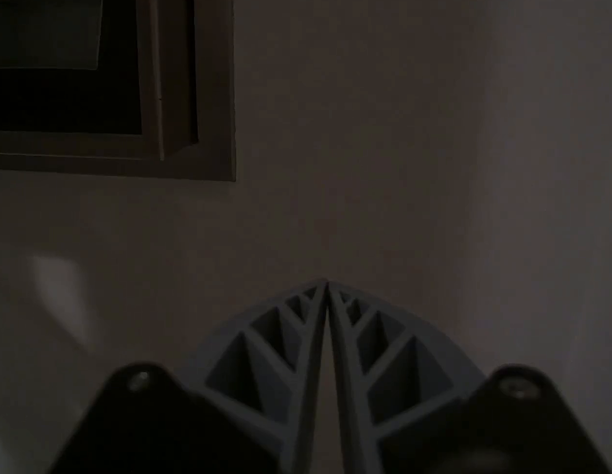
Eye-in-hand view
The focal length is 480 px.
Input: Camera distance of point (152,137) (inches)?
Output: 10.0 inches.
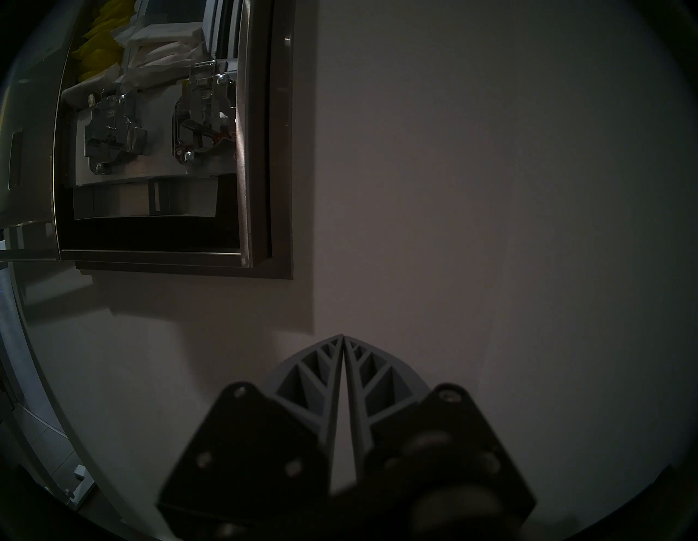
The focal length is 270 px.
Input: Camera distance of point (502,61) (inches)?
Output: 9.6 inches.
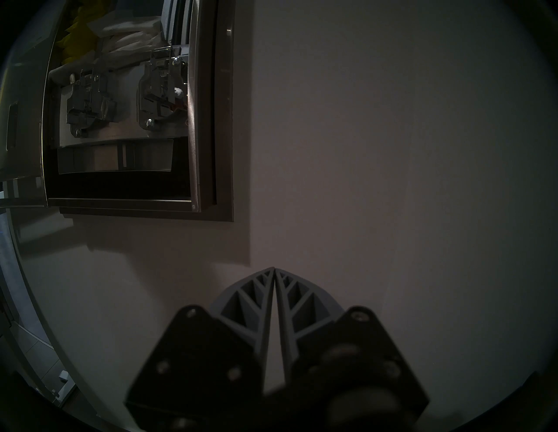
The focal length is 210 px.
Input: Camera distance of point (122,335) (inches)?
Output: 15.5 inches.
